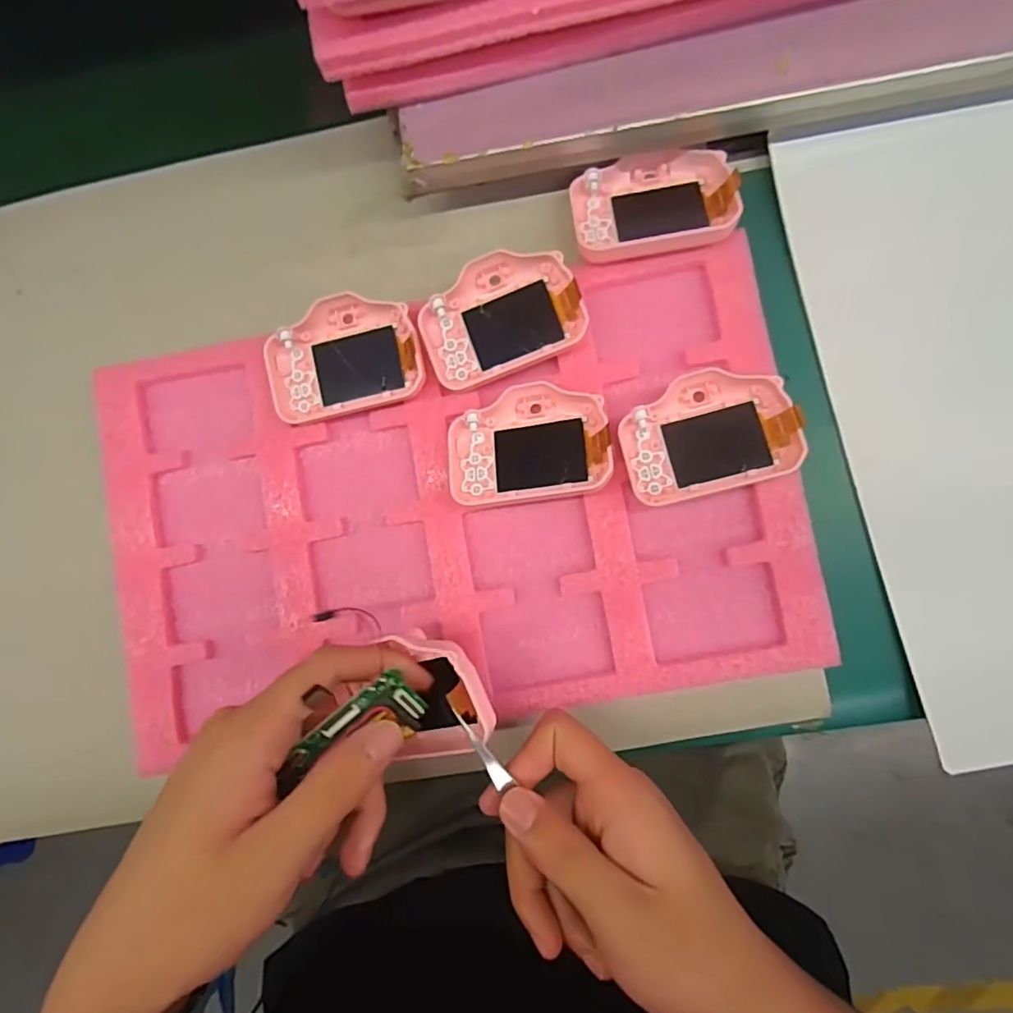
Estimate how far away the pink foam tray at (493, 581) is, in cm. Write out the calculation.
Edge pixels: (120, 619), (797, 474)
Actual size ≈ 37.5 cm
Size in pixels = √((797 − 120)² + (619 − 474)²) = 692 px
Focal length ≈ 570 px
Depth = focal length × actual size / size in pixels = 570 × 37.5 / 692 = 30.9 cm
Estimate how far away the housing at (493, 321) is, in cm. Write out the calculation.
Edge pixels: (423, 343), (576, 282)
Actual size ≈ 8.9 cm
Size in pixels = √((576 − 423)² + (343 − 282)²) = 165 px
Depth = focal length × actual size / size in pixels = 570 × 8.9 / 165 = 30.7 cm
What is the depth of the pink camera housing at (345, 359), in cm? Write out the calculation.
Edge pixels: (267, 373), (419, 337)
Actual size ≈ 8.5 cm
Size in pixels = √((419 − 267)² + (373 − 337)²) = 156 px
Depth = focal length × actual size / size in pixels = 570 × 8.5 / 156 = 31.1 cm
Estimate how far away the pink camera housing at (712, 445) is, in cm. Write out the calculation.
Edge pixels: (622, 455), (799, 409)
Actual size ≈ 9.3 cm
Size in pixels = √((799 − 622)² + (455 − 409)²) = 183 px
Depth = focal length × actual size / size in pixels = 570 × 9.3 / 183 = 29.0 cm
